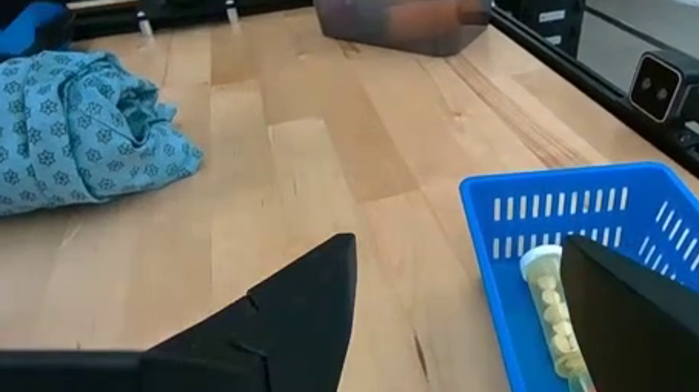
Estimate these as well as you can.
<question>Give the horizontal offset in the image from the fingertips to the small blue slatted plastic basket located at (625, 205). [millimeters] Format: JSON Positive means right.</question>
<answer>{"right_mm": 118}</answer>
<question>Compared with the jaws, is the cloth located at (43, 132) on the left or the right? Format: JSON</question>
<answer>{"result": "left"}</answer>
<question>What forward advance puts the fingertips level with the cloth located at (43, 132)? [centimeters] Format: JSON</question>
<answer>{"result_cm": 22.2}</answer>
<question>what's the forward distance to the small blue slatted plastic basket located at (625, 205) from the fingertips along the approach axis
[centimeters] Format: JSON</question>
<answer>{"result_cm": 17.3}</answer>
